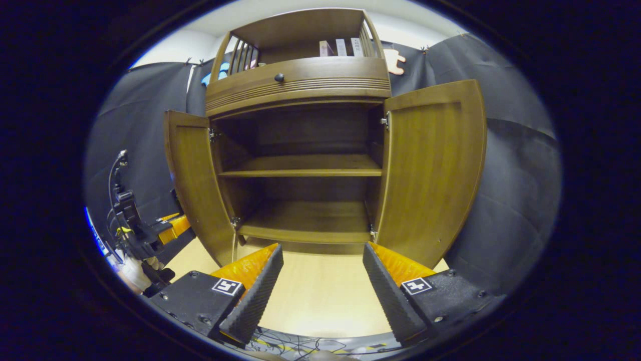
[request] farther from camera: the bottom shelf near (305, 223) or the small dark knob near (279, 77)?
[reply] From the camera's viewpoint, the farther of the bottom shelf near (305, 223) and the small dark knob near (279, 77) is the bottom shelf.
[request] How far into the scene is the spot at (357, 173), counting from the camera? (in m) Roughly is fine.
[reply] The spot at (357, 173) sits 0.44 m from the camera.
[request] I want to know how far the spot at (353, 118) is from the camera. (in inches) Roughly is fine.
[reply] The spot at (353, 118) lies at roughly 28 in from the camera.
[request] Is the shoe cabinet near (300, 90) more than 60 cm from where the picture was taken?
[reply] No
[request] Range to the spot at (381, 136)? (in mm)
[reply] Looking through the camera, the spot at (381, 136) is about 446 mm away.
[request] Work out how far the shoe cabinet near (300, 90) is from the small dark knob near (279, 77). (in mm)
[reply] The actual distance between the shoe cabinet near (300, 90) and the small dark knob near (279, 77) is close to 78 mm.
